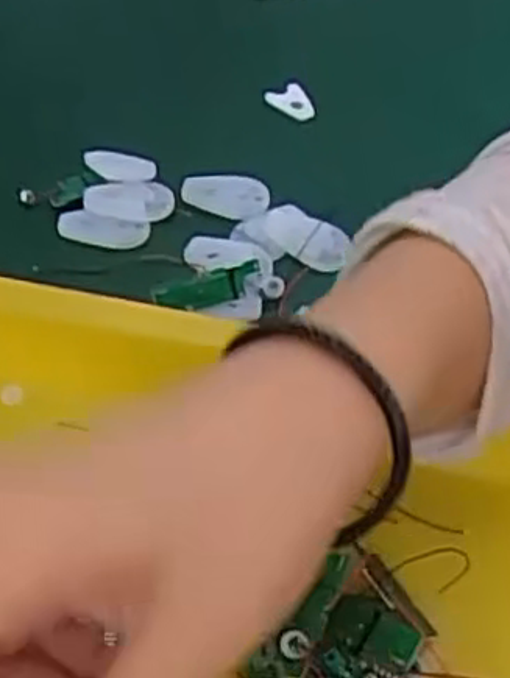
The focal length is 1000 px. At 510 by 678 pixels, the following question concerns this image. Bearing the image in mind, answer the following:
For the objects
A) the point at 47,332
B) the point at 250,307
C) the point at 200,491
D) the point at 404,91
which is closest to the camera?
the point at 200,491

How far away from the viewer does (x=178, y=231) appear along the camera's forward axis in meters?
0.414

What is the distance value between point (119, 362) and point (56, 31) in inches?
11.39

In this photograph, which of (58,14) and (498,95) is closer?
(58,14)

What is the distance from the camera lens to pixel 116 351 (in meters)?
0.345

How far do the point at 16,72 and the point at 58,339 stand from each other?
289 mm

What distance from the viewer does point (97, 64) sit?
58.7cm

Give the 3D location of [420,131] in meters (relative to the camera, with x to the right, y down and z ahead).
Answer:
(0.103, -0.127, 0.653)

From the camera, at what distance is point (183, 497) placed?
189 millimetres

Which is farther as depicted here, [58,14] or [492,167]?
[58,14]

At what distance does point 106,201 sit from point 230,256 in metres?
0.056

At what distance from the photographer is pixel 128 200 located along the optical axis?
1.365ft

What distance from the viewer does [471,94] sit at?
64.5 cm

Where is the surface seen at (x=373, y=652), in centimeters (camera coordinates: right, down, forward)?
(3.5, 9.1, 28.4)

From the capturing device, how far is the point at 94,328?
34.3cm

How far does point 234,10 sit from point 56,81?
0.111 metres

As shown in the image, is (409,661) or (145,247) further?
(145,247)

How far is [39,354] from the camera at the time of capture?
34.6cm

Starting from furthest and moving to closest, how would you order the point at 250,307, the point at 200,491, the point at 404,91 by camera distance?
1. the point at 404,91
2. the point at 250,307
3. the point at 200,491

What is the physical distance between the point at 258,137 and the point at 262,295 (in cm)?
26.5

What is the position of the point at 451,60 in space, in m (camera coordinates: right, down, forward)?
(0.114, -0.161, 0.617)

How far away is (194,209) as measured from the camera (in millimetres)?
426

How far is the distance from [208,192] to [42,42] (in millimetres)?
198
